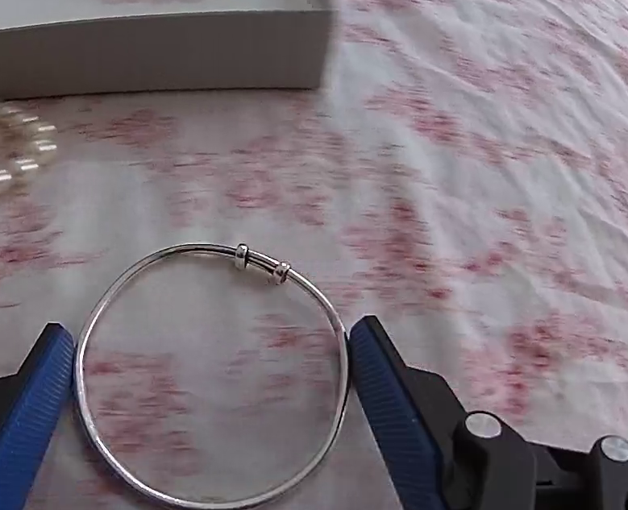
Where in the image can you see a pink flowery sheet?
[496,163]

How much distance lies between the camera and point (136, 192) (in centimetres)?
14.5

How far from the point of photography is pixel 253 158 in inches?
6.27

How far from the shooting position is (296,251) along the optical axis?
0.142 meters

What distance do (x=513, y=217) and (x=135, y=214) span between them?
123mm

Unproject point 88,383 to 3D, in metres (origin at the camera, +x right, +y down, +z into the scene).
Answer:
(-0.054, 0.033, 0.112)

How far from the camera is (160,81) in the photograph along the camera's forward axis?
0.164m

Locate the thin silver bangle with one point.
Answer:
[214,381]

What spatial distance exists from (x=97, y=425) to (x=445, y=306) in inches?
3.85

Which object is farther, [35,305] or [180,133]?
[180,133]

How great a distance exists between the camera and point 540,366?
13.3 centimetres

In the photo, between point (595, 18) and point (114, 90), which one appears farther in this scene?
point (595, 18)

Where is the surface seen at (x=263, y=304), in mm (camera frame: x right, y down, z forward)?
(-13, 13, 132)

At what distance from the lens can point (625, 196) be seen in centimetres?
17.9

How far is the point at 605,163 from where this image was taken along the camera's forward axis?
0.187 meters

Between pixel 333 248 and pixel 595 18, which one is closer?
pixel 333 248

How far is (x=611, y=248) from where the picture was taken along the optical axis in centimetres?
16.2

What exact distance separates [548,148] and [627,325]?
0.078 m

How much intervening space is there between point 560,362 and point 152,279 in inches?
4.78
